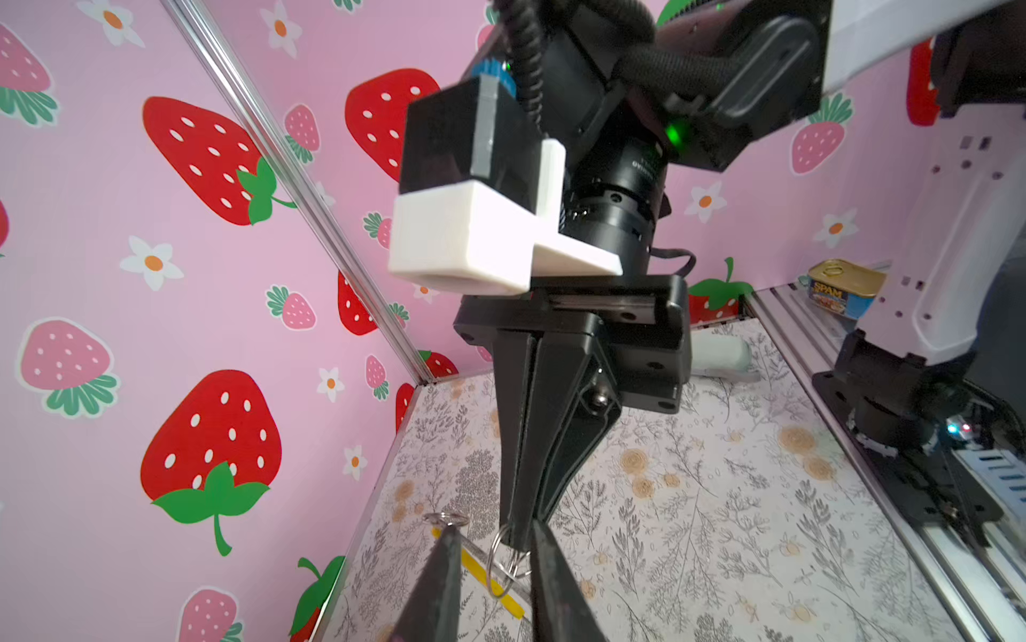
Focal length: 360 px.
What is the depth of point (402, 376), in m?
0.877
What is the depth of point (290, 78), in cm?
58.5
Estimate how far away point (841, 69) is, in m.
0.176
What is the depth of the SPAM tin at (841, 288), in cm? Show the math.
Physical size: about 7.9 cm
Opposite edges: (834, 312), (850, 262)
Apparent size = sqrt((850 - 834)^2 + (312 - 262)^2) = 52 px
Distance = focal length * physical size / apparent size = 360 * 7.9 / 52 = 54.7 cm
